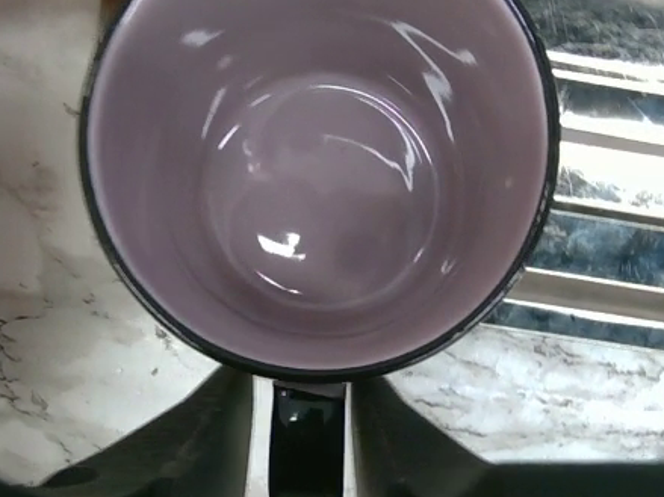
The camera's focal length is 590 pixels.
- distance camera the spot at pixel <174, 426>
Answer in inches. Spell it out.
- Four inches
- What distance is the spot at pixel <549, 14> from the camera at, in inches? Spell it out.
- Eight inches
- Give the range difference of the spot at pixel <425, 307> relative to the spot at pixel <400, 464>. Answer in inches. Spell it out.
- Two inches
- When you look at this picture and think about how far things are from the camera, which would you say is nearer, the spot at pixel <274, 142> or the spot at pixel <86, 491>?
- The spot at pixel <86, 491>
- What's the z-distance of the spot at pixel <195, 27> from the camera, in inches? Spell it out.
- Five inches
